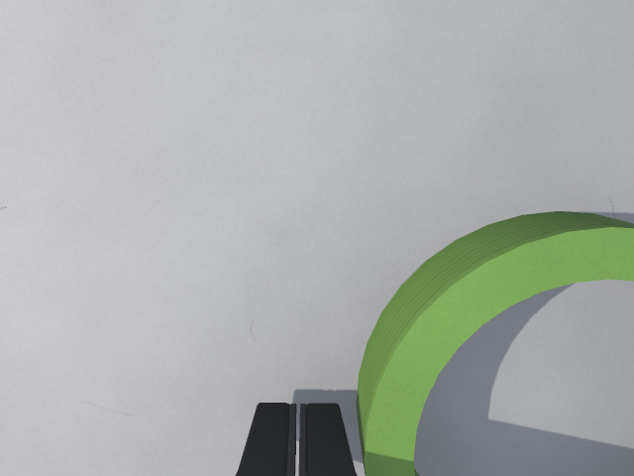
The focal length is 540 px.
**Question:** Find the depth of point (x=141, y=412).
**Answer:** around 13.8cm

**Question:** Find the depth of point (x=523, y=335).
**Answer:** around 13.4cm

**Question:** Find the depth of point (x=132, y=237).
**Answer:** around 13.0cm

